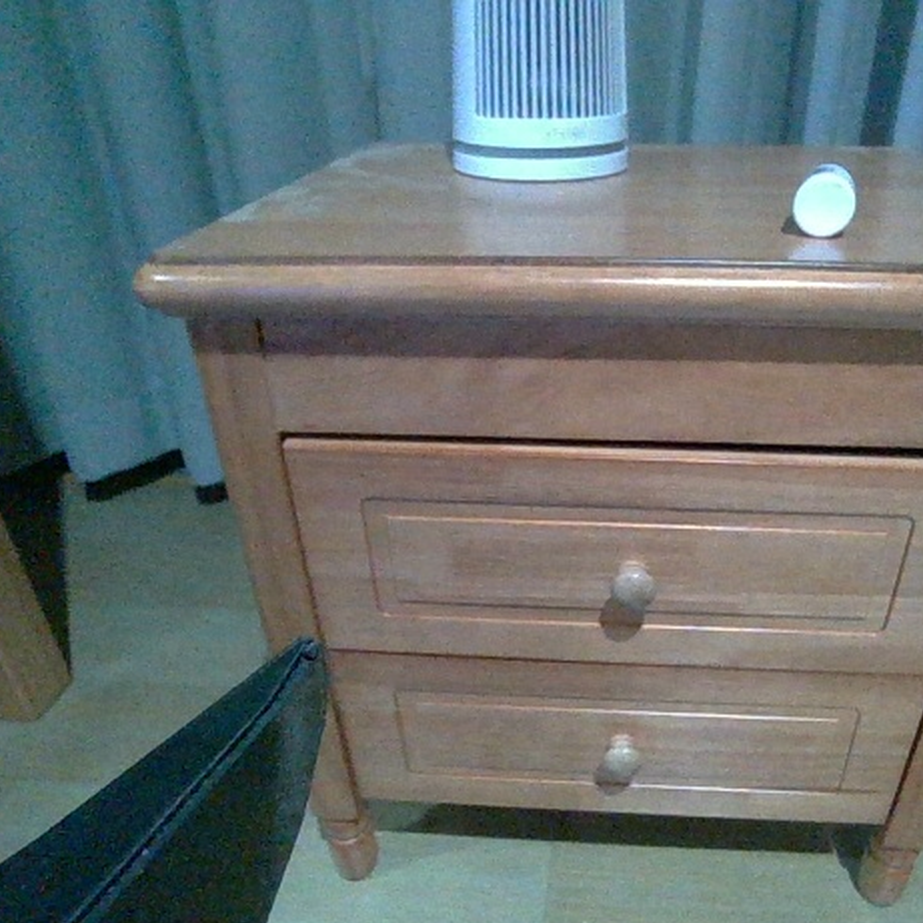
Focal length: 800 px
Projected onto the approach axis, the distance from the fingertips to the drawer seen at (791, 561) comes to 286 millimetres.
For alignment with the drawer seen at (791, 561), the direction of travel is right.
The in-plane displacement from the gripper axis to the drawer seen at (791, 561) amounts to 107 millimetres right and 185 millimetres down.
